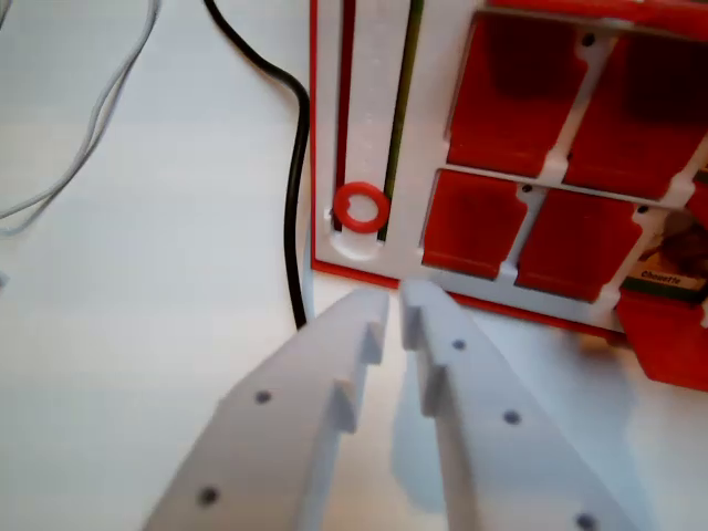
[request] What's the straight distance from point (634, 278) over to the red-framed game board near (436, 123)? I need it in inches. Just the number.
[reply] 3.3
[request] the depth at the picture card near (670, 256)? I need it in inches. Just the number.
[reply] 4.6
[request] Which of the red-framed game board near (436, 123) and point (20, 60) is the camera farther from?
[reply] point (20, 60)
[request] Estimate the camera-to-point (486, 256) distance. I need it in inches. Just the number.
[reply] 5.0
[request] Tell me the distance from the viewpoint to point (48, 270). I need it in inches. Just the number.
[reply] 7.0
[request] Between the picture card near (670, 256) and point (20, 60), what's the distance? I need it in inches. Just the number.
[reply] 12.0
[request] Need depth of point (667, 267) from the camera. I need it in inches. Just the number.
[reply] 4.7
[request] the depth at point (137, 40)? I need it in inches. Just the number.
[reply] 7.4
